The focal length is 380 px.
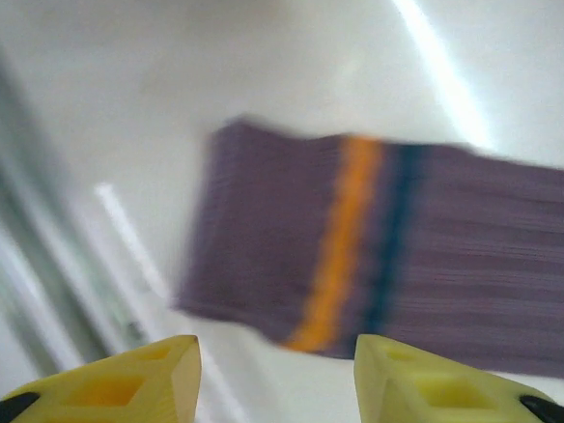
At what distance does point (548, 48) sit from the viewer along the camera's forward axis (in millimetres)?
156

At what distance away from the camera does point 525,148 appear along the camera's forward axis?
15.8 centimetres

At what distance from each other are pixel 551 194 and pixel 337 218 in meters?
0.090

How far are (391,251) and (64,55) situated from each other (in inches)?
6.00

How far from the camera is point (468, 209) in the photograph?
156 millimetres

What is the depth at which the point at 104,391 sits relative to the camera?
7.1 cm

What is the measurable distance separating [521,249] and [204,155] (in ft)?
0.447

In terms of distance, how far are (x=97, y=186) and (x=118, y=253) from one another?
28 mm

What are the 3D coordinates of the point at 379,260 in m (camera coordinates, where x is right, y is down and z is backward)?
(0.040, 0.020, -0.155)

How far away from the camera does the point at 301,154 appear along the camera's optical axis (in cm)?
15.3

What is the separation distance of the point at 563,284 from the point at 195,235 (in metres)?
0.155

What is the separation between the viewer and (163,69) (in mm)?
150

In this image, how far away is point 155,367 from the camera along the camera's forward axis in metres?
0.072

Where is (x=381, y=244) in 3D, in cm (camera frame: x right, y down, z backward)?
(4.1, 1.4, -15.5)

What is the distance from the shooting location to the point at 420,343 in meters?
0.158

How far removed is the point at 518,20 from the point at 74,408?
193 millimetres

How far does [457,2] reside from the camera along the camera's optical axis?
0.504ft

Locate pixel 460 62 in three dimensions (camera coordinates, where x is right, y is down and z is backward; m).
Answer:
(0.072, -0.060, -0.155)
